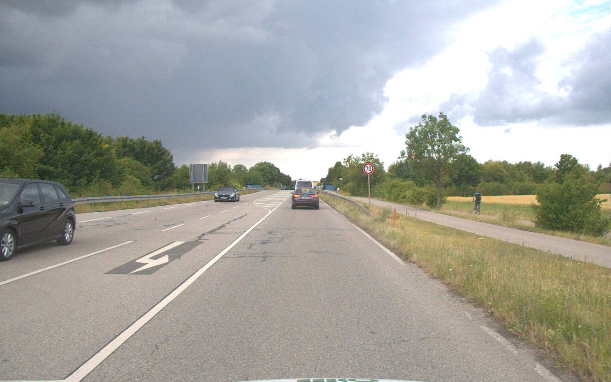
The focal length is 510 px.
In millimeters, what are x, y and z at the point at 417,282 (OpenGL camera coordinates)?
(1737, -1459, -8305)

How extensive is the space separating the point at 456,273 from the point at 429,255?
1.67 meters

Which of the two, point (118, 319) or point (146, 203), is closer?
point (118, 319)

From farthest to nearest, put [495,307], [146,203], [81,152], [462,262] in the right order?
[81,152] > [146,203] > [462,262] > [495,307]

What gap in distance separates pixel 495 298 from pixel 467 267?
1998 mm

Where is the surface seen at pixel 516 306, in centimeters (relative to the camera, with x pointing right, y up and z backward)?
(233, -127, -580)

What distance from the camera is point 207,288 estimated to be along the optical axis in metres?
7.64

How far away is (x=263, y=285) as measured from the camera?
7975 millimetres

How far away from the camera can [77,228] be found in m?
13.1

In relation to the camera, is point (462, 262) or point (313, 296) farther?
point (462, 262)

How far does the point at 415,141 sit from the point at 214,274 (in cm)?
2973

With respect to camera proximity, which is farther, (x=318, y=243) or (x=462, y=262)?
(x=318, y=243)

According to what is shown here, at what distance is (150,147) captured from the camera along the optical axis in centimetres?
6985

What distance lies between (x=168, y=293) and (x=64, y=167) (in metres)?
36.5

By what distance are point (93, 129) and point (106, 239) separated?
106 ft

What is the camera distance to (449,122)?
37.9 m

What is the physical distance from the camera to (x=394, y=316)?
612 centimetres

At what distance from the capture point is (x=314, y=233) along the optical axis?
16.6 m

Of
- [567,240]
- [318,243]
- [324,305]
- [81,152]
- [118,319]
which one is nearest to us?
[118,319]

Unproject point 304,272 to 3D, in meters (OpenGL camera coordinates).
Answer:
(-0.11, -1.43, -9.09)

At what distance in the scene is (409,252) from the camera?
36.0 feet

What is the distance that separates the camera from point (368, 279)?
28.0ft

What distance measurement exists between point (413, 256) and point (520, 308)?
16.0 feet
